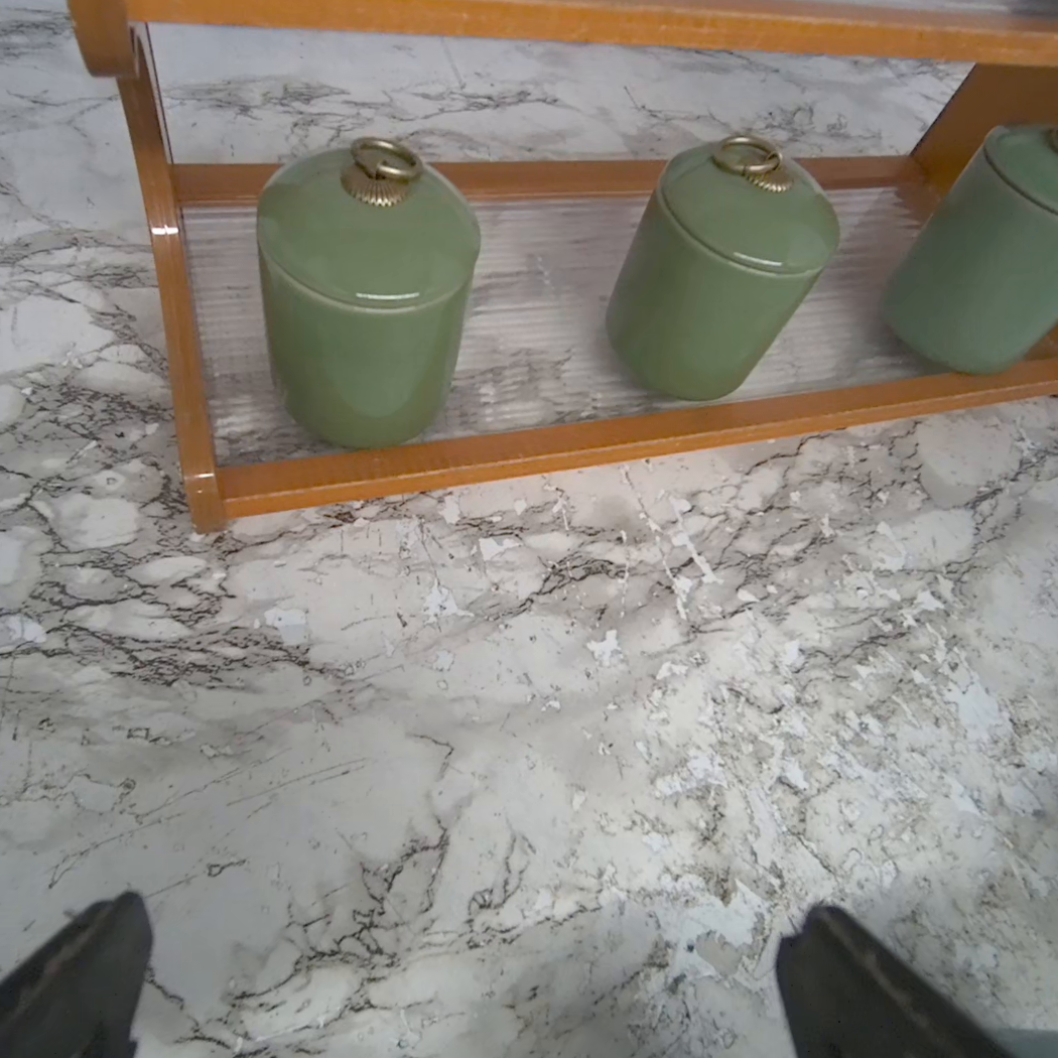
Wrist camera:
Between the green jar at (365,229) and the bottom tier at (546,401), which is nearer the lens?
the green jar

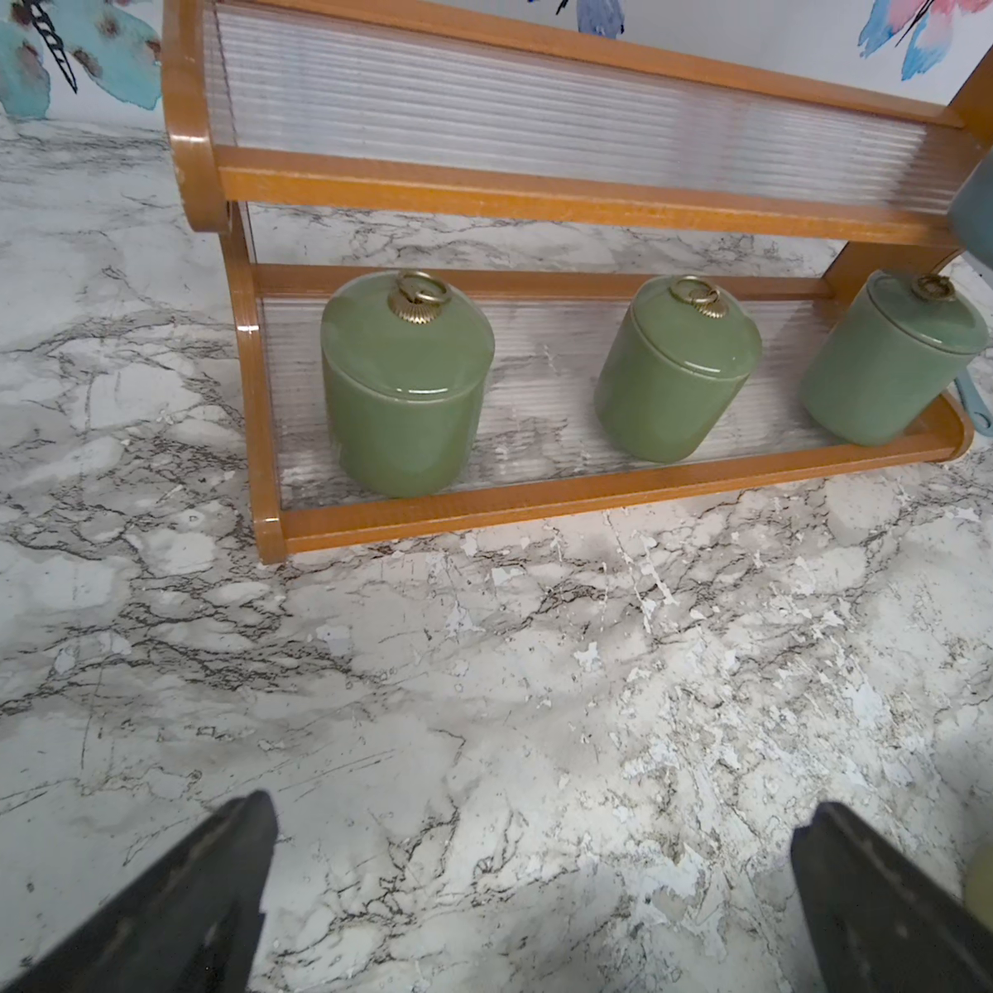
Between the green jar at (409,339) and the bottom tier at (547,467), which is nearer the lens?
the green jar

